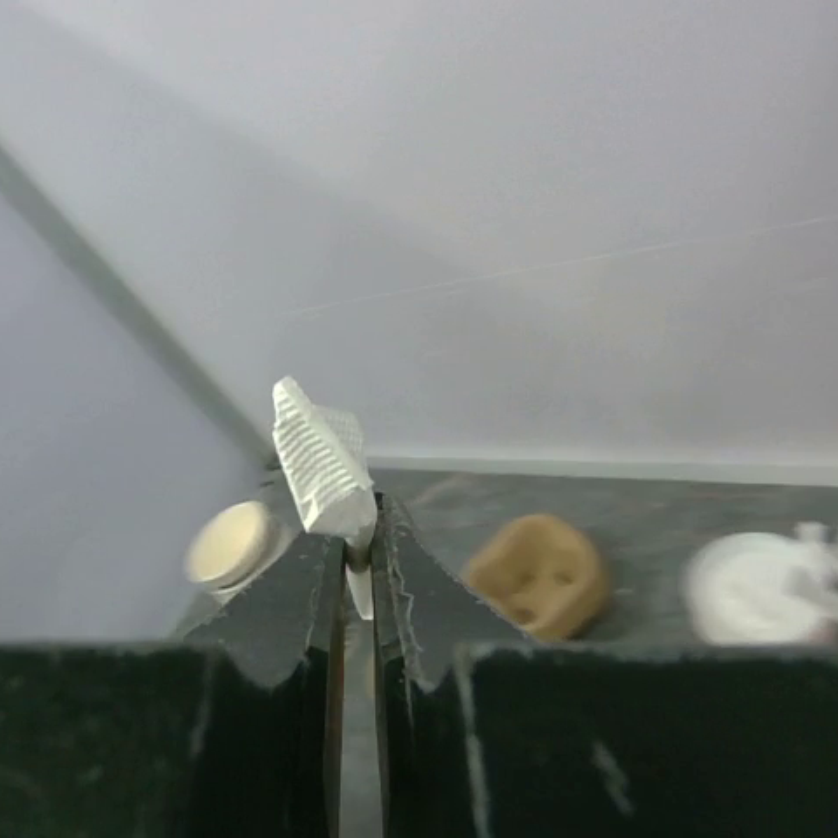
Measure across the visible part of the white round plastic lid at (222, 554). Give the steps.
True size: about 8.9 cm
Opposite edges: (199, 582), (264, 507)
Size in the image = sqrt((264 - 199)^2 + (582 - 507)^2) = 99 px
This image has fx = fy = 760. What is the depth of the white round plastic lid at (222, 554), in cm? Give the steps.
Depth = focal length * true size / size in the image = 760 * 8.9 / 99 = 68.3 cm
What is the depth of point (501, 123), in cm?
54.8
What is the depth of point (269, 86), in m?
0.628
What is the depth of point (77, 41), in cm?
69.6
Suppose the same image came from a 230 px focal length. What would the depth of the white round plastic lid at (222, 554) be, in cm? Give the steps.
Depth = focal length * true size / size in the image = 230 * 8.9 / 99 = 20.7 cm
